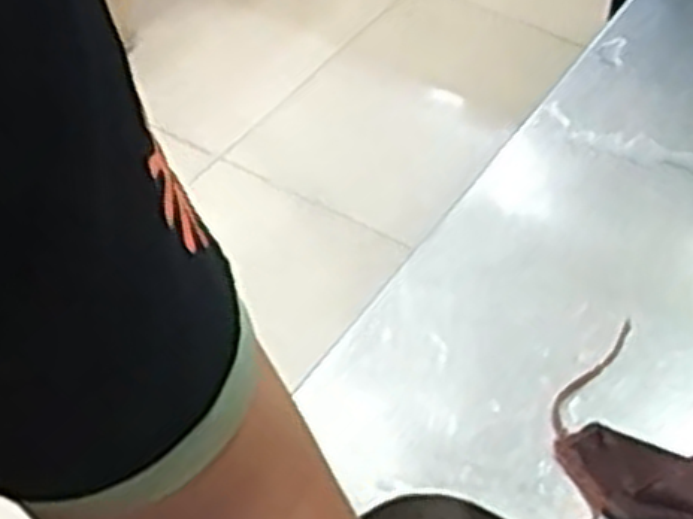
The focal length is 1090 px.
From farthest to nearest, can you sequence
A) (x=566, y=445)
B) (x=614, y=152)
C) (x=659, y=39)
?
(x=659, y=39) → (x=614, y=152) → (x=566, y=445)

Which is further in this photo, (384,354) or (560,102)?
(560,102)

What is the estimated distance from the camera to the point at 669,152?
64.5 cm

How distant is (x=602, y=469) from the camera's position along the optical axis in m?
0.503

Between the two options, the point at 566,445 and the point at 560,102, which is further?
the point at 560,102

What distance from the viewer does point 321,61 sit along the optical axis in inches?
82.52

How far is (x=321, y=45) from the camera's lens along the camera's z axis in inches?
82.92

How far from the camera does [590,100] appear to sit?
0.687 m

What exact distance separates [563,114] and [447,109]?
4.116 feet

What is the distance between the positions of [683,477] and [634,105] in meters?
0.281

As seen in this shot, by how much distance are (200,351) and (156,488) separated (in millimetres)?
44

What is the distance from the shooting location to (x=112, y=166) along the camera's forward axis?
0.803 feet

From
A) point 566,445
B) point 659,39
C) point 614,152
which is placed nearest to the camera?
point 566,445

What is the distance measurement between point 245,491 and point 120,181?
0.124m

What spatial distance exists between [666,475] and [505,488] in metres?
0.074

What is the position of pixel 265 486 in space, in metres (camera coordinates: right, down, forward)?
(-0.024, 0.068, 0.337)

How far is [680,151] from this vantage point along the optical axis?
64.0 cm

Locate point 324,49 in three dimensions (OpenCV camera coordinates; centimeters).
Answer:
(-4.1, -40.4, 210.2)

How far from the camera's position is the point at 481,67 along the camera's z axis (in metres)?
1.948

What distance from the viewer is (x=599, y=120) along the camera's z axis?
668 millimetres

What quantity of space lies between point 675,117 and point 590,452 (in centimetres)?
25.2

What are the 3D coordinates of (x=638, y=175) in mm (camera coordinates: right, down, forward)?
(178, -51, 652)
